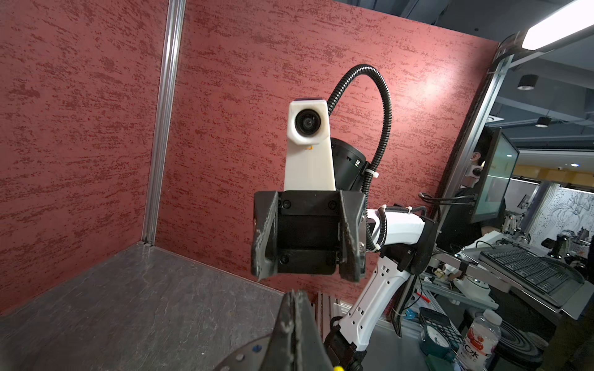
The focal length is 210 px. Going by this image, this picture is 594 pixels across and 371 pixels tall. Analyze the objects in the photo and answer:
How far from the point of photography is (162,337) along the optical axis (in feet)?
1.685

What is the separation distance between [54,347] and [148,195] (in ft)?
1.576

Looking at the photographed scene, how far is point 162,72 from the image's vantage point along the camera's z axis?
2.384 feet

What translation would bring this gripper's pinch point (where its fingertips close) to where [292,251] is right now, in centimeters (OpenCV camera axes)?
(-0.1, 0.4, 8.8)

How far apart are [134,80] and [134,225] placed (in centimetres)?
49.0

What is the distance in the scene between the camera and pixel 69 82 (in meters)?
0.480

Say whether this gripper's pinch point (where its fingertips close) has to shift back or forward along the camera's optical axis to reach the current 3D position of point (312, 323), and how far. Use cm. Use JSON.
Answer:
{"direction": "back", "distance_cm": 2.0}

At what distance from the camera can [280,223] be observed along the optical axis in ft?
0.621

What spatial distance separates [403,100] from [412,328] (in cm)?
77.2

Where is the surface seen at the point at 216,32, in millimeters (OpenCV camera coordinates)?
(-269, -484, 712)

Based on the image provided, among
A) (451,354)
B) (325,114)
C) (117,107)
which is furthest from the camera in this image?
(451,354)

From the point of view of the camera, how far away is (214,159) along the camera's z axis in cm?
79.1

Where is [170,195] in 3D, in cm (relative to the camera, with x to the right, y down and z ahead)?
(-49.8, 4.1, 84.1)

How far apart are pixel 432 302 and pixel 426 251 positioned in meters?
0.770

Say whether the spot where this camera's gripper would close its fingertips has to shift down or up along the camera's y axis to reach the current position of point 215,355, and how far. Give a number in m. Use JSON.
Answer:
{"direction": "down", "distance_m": 0.340}

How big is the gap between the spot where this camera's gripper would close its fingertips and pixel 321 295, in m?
0.805

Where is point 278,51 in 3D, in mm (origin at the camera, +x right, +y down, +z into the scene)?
(-53, -414, 697)

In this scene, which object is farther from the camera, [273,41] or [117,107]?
[273,41]

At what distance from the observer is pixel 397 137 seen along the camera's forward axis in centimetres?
69.7

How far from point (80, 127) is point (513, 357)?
6.480 feet

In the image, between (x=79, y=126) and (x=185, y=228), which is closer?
(x=79, y=126)

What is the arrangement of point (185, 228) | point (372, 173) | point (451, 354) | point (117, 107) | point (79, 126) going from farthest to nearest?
1. point (185, 228)
2. point (451, 354)
3. point (117, 107)
4. point (79, 126)
5. point (372, 173)

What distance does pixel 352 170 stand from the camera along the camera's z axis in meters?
0.258

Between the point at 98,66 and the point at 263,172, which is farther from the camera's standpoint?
the point at 263,172

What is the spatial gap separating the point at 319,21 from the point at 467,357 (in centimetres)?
108.8

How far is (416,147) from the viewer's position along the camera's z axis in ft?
2.279

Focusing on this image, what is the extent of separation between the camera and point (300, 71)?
0.699 m
